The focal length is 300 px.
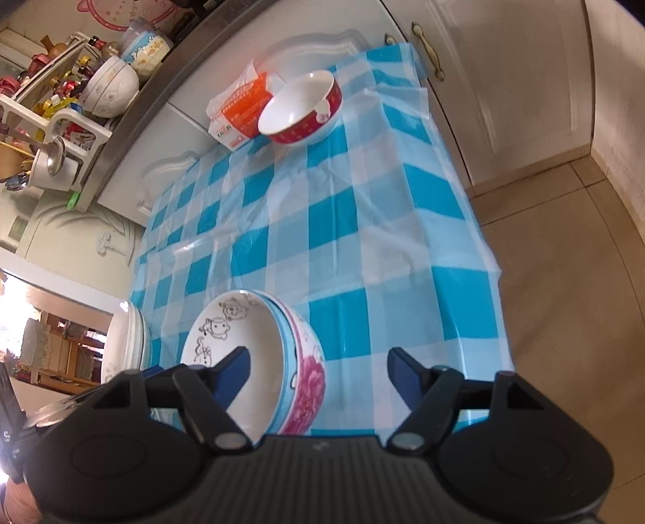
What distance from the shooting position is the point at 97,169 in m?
0.518

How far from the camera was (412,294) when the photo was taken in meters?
0.213

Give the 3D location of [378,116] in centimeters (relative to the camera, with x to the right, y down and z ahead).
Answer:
(6.5, -18.6, 29.8)

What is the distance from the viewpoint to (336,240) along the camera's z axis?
0.275 metres

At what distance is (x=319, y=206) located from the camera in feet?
1.002

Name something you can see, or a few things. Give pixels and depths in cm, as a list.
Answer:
- pink flower bowl [308, 387]: 17.8 cm

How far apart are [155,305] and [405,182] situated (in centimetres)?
43.0

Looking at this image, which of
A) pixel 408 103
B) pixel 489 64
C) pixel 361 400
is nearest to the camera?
pixel 361 400

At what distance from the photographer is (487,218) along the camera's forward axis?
2.459 ft

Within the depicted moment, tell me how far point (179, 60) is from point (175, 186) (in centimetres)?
30.8

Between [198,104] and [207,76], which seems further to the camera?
[198,104]

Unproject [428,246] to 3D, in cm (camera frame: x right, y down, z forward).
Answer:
(8.2, -2.7, 21.7)

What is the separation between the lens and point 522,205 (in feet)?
2.268

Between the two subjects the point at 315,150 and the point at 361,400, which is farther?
the point at 315,150

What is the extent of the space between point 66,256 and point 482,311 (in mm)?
925

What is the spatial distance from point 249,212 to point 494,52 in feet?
1.738

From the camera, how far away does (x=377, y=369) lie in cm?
21.1

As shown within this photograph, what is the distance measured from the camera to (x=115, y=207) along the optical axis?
0.671 metres
